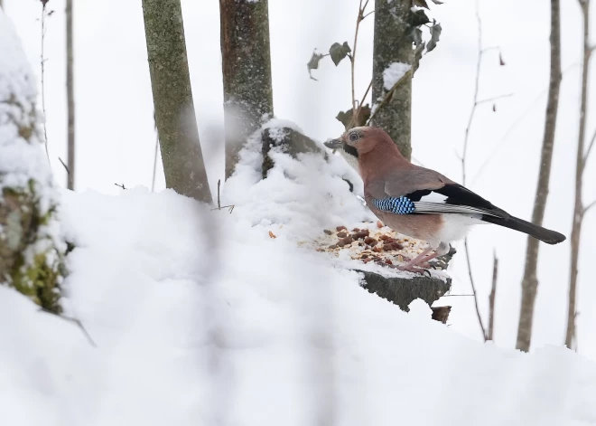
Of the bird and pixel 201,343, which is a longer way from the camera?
I'd go with the bird.
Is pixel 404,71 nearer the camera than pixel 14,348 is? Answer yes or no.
No
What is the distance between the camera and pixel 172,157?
About 1.40 metres.
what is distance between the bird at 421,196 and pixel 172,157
Somewhere around 0.32 metres.
